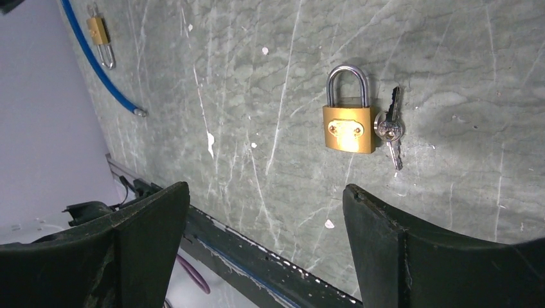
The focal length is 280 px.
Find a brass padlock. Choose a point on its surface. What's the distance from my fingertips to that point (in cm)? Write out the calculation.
Where the fingertips would meet: pixel (266, 187), depth ~ 14.9 cm
Brass padlock: pixel (347, 120), depth ~ 18.7 cm
Forward = object depth - fingertip depth = 18.7 - 14.9 = 3.8 cm
Right of the fingertips ~ 5.2 cm
Down from the fingertips ~ -4.0 cm
Distance = sqrt(forward**2 + right**2 + down**2) = sqrt(3.8**2 + 5.2**2 + (-4.0)**2) = 7.6 cm
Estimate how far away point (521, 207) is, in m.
0.14
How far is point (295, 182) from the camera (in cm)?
26.1
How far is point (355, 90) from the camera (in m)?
0.19
